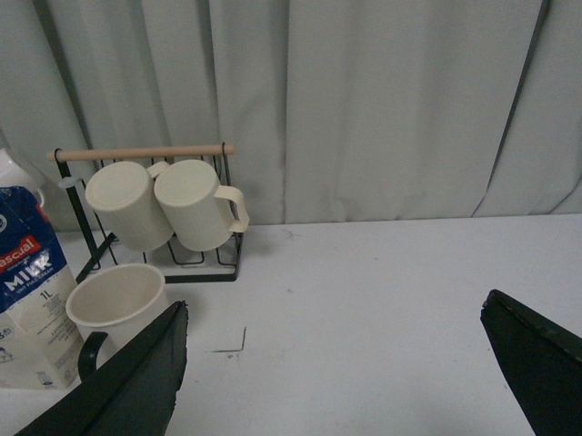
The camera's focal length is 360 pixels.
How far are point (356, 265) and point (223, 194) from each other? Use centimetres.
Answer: 23.1
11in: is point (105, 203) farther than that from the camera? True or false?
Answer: True.
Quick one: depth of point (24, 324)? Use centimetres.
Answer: 32.6
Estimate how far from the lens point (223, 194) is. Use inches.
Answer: 16.8
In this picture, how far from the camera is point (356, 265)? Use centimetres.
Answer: 54.0
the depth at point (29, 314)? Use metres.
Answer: 0.329
